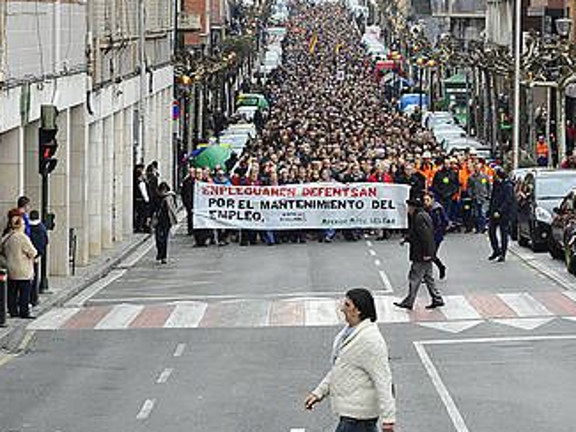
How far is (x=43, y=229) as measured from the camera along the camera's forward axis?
1326 inches

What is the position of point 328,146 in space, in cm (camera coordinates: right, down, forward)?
(124, -212, 6654)

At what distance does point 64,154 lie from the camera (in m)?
41.3

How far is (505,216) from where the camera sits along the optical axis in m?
41.4

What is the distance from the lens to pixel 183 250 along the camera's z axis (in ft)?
157

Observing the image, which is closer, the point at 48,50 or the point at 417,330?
the point at 417,330

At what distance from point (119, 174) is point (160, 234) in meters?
8.87

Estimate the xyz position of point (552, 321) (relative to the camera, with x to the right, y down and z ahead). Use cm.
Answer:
(362, 144, 2998)

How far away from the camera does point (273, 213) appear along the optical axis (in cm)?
4861

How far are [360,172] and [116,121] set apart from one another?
600cm

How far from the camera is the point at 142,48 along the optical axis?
5793cm

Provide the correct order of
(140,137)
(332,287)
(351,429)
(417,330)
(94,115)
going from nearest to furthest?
(351,429) < (417,330) < (332,287) < (94,115) < (140,137)

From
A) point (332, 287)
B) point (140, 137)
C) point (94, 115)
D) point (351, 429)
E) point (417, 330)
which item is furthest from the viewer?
point (140, 137)

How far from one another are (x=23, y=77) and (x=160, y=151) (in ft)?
103

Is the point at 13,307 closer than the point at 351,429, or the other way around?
the point at 351,429

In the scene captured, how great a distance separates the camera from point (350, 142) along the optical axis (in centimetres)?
7215

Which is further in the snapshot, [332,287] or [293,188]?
[293,188]

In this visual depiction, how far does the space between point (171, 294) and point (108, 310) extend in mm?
2794

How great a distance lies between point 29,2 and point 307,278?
704cm

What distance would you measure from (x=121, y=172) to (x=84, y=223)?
923 cm

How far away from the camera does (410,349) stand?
88.3 ft

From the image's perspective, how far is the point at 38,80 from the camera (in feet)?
120

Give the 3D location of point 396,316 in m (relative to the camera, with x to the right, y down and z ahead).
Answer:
(1.54, 1.43, 31.25)
